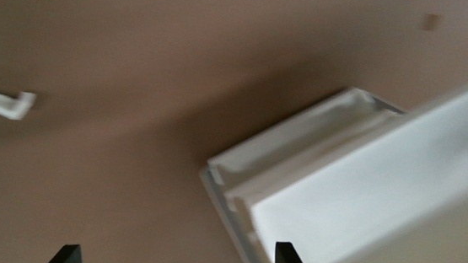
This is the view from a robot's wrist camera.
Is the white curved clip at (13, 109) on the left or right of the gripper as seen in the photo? Left.
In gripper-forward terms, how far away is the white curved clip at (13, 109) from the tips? 7.6 inches.
